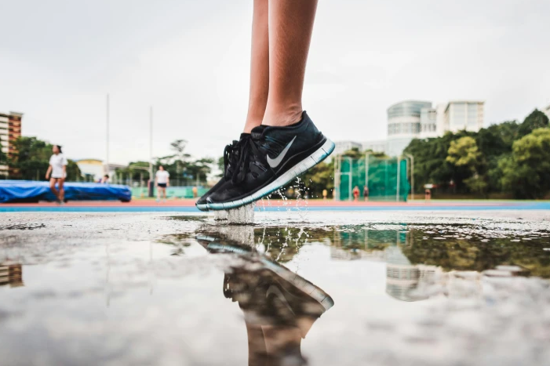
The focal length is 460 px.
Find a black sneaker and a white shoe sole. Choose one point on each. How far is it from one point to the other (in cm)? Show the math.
Black sneaker: at (270, 162), depth ≈ 82.9 cm
White shoe sole: at (279, 180), depth ≈ 83.4 cm
Gap in the image plane ≈ 3.6 cm
Depth gap = 83.4 - 82.9 = 0.5 cm
Distance = √(gap in the image plane² + depth gap²) = √(3.6² + 0.5²) = 3.6 cm
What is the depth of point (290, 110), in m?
0.84
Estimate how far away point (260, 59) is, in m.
0.96
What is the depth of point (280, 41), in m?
0.79
